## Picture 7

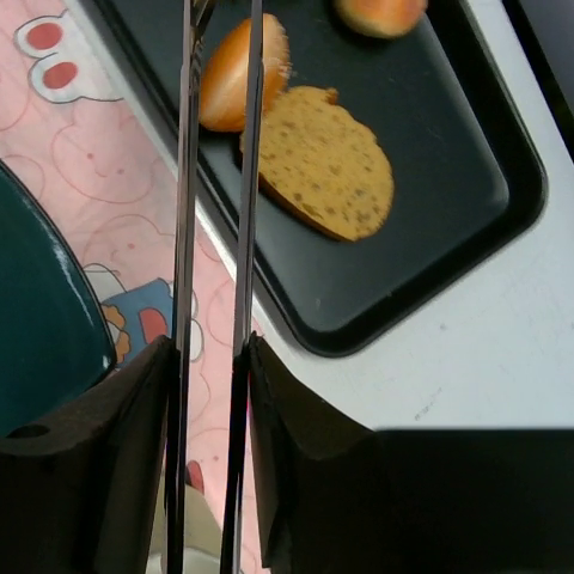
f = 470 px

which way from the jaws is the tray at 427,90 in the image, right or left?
right
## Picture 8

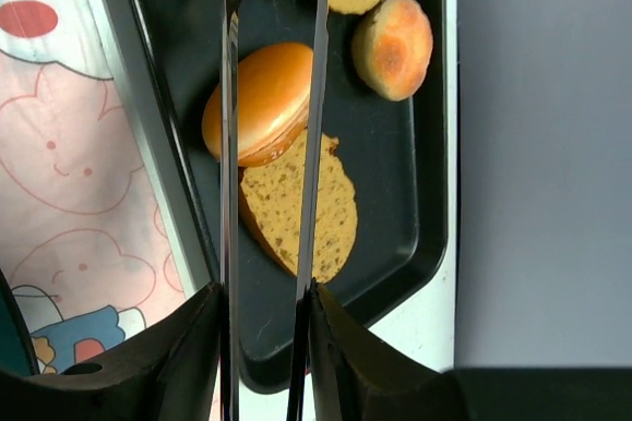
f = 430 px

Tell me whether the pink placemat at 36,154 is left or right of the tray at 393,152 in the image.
left
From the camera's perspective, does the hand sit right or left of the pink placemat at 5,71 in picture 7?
right
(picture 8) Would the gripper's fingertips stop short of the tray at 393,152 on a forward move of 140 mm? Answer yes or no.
yes
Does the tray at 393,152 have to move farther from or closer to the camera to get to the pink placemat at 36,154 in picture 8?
closer
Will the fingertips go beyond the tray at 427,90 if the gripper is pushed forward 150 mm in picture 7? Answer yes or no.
no
